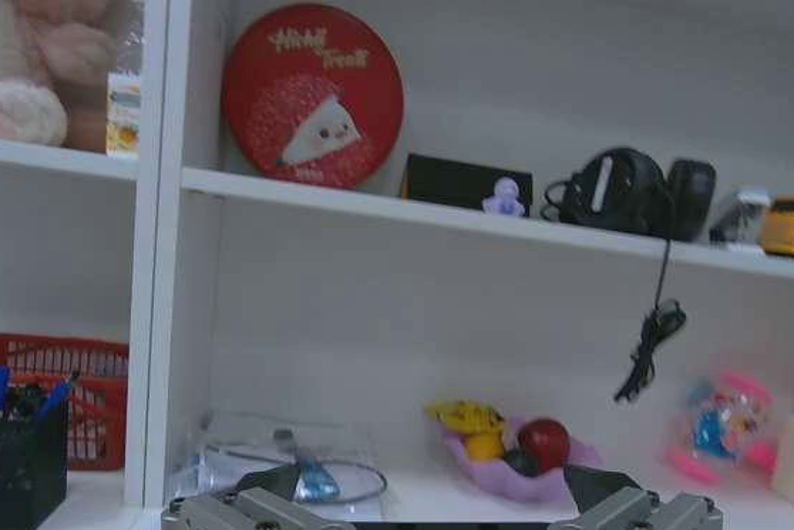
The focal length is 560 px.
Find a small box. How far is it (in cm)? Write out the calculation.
Location: (456, 184)
Opposite edges: (404, 175), (532, 195)
Span in the image = √((532 − 404)² + (195 − 175)²) = 130 px
Real span ≈ 16.8 cm
Distance from the camera = focal length × real span / span in the image = 560 × 16.8 / 130 = 72.4 cm
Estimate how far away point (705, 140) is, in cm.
82.8
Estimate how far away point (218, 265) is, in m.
0.766
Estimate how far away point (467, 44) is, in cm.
74.6
